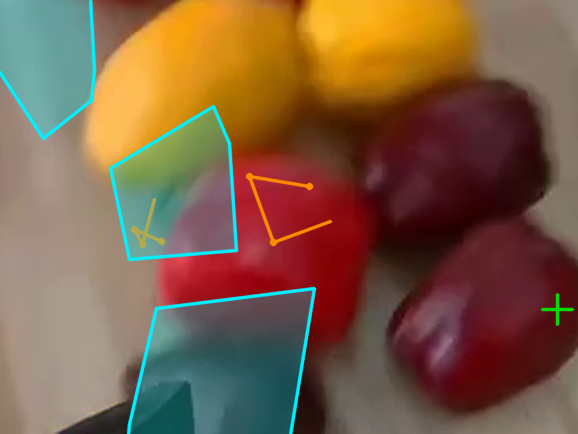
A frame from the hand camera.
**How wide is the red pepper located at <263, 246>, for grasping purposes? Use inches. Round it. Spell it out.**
Three inches.

